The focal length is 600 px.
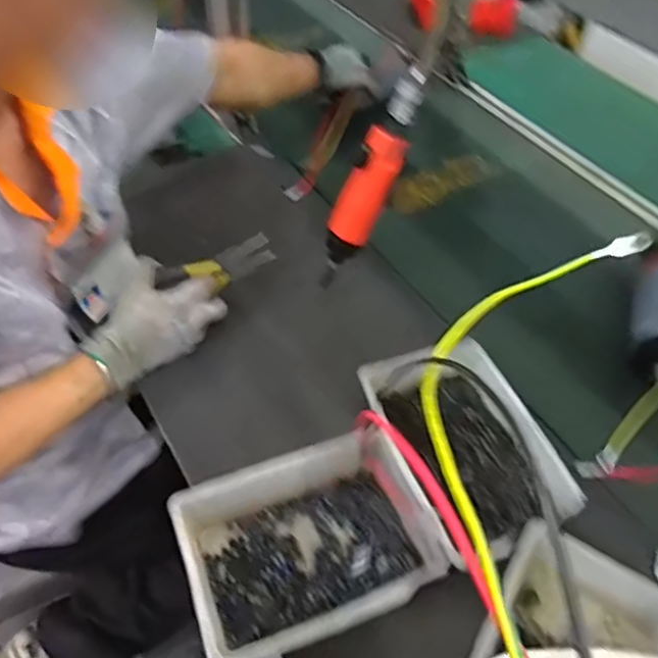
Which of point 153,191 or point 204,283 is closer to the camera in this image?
point 204,283

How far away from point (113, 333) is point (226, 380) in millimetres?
136

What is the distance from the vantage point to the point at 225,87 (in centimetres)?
82.5

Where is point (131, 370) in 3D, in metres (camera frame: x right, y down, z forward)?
(-0.211, 0.045, 0.641)

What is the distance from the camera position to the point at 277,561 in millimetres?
530

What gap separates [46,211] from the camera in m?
0.574

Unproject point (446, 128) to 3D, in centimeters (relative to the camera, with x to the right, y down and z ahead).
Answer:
(20.8, -35.6, 106.5)

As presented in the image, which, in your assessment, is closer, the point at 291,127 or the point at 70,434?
the point at 70,434

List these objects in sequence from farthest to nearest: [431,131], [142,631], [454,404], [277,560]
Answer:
[431,131]
[142,631]
[454,404]
[277,560]

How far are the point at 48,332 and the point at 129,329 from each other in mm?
76

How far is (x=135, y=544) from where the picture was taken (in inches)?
30.75

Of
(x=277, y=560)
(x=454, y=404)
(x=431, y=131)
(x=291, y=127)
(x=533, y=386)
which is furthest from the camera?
(x=291, y=127)

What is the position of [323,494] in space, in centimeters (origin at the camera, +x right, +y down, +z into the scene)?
(-0.5, 15.8, 56.9)

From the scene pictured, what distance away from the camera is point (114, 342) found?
62.6cm

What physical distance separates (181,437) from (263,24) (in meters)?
0.950

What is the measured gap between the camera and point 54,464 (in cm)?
65.5

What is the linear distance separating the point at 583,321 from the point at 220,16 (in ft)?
2.230

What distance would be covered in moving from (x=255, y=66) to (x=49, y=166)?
363 millimetres

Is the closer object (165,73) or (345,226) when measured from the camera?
(345,226)

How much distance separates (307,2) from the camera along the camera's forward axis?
1269 millimetres

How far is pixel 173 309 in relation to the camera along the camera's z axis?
63.6cm

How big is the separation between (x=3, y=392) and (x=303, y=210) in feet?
1.511

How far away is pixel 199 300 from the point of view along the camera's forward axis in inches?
25.77
